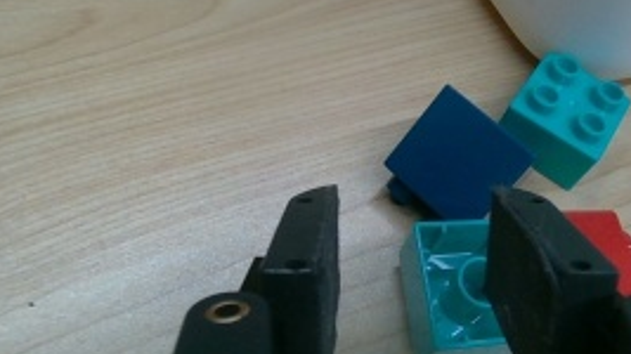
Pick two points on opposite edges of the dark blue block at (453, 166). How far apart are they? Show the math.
Actual span ≈ 2.9 cm
Endpoints: (422, 205), (491, 121)
Span in pixels = √((491 − 422)² + (205 − 121)²) = 109 px
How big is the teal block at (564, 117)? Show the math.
Actual span ≈ 3.4 cm
Endpoints: (534, 162), (592, 76)
Span in pixels = √((592 − 534)² + (162 − 76)²) = 104 px
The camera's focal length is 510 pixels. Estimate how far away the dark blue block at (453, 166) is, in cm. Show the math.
Distance from the camera = focal length × actual span / span in pixels = 510 × 2.9 / 109 = 13.6 cm
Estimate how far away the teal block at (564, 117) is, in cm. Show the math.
Distance from the camera = focal length × actual span / span in pixels = 510 × 3.4 / 104 = 16.7 cm
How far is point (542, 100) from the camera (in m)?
0.155
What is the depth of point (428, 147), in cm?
14.2
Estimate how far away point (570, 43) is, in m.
0.167
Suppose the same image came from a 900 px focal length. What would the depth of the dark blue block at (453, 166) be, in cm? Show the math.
Distance from the camera = focal length × actual span / span in pixels = 900 × 2.9 / 109 = 23.9 cm
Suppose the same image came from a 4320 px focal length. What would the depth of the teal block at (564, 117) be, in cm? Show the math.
Distance from the camera = focal length × actual span / span in pixels = 4320 × 3.4 / 104 = 141.2 cm
